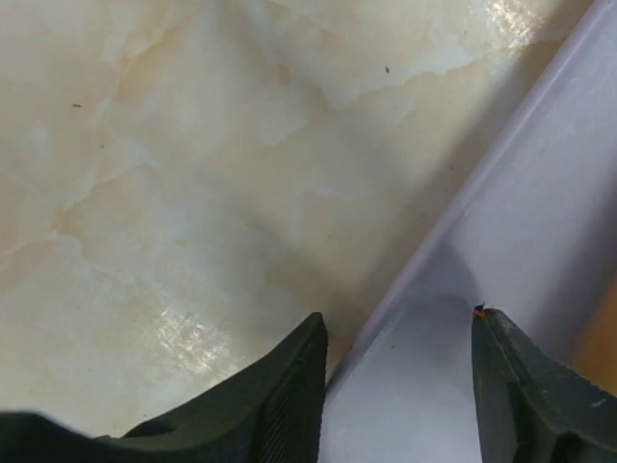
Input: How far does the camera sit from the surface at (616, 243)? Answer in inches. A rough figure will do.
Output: 6in from the camera.
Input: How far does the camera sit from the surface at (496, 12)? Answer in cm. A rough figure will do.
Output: Its depth is about 13cm.
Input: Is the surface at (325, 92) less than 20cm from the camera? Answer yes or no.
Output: yes
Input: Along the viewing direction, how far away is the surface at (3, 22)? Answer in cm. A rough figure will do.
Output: Approximately 13cm.
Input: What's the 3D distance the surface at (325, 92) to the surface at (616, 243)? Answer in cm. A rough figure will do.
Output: It's about 9cm.
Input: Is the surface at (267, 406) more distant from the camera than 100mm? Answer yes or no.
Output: no
